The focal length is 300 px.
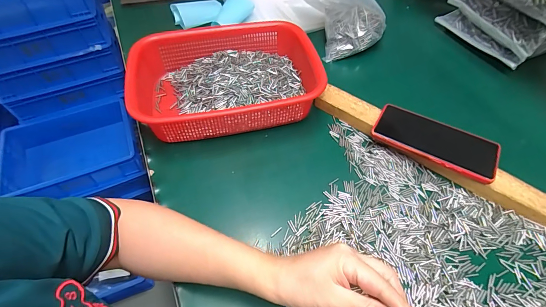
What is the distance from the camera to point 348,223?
1.271ft

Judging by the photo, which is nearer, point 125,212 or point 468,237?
point 125,212

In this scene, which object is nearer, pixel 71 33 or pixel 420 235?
pixel 420 235

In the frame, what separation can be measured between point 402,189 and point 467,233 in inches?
3.55

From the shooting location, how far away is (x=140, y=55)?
49.3 cm

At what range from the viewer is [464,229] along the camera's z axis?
0.38 meters

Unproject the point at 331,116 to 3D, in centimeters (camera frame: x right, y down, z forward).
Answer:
(9.6, -6.0, 49.7)

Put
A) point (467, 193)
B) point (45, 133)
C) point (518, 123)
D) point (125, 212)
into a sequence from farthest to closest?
point (45, 133), point (518, 123), point (467, 193), point (125, 212)

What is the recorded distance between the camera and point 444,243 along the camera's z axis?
1.215 feet

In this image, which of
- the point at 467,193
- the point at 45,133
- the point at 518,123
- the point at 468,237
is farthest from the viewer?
the point at 45,133

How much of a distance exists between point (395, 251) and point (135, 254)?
294mm

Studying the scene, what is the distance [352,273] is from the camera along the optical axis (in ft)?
0.82

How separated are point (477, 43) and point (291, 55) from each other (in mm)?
365

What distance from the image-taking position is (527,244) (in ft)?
1.22

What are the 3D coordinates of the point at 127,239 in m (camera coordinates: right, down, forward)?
(-0.151, 0.089, 0.315)

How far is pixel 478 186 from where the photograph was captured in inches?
16.03

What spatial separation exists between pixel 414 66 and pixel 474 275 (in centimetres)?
48.4

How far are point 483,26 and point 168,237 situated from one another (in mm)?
651

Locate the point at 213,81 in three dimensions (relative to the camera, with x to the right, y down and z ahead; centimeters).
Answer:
(-9.9, -12.1, 50.4)

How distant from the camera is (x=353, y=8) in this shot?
21.74 inches

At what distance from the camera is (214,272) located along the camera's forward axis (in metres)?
0.29

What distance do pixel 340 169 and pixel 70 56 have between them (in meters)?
0.97

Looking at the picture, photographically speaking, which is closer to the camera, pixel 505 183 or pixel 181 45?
pixel 505 183
